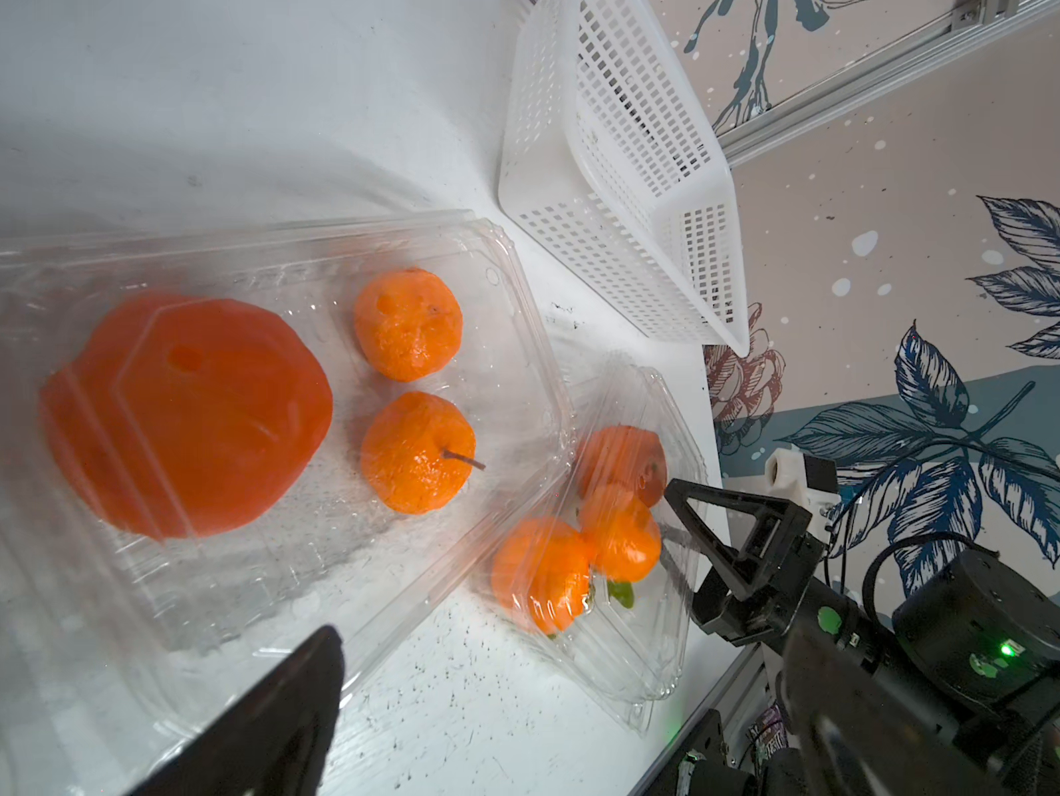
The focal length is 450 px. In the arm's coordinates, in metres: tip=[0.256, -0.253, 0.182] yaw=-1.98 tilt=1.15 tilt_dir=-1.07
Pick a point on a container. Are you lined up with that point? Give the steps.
Container: at (158, 625)
Where the gripper would land if it went straight down: (244, 602)
Offset right in the image ≈ -0.027 m
Offset up in the image ≈ -0.006 m
Image right, in the arm's axes = (cos(yaw), sin(yaw)) = (cos(-1.98), sin(-1.98)) = (-0.398, -0.917)
Image up, in the arm's axes = (-sin(yaw), cos(yaw)) = (0.917, -0.398)
Move = offset right × image right + offset up × image up = -0.027 × (-0.398, -0.917) + (-0.006) × (0.917, -0.398) = (0.005, 0.027) m
New position = tip + move = (0.256, -0.253) + (0.005, 0.027) = (0.261, -0.226) m
Length of the move = √(0.005² + 0.027²) = 0.027 m
Lined up (within 0.02 m)? 0.027 ≥ 0.02, so no
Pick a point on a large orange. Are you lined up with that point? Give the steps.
Large orange: at (419, 428)
Where the gripper would land if it went straight down: (244, 602)
Offset right in the image ≈ 0.047 m
Offset up in the image ≈ 0.074 m
Image right, in the arm's axes = (cos(yaw), sin(yaw)) = (cos(-1.98), sin(-1.98)) = (-0.398, -0.917)
Image up, in the arm's axes = (-sin(yaw), cos(yaw)) = (0.917, -0.398)
Move = offset right × image right + offset up × image up = 0.047 × (-0.398, -0.917) + 0.074 × (0.917, -0.398) = (0.049, -0.073) m
New position = tip + move = (0.256, -0.253) + (0.049, -0.073) = (0.305, -0.326) m
Length of the move = √(0.049² + (-0.073)²) = 0.088 m
Lined up (within 0.02 m)? 0.088 ≥ 0.02, so no
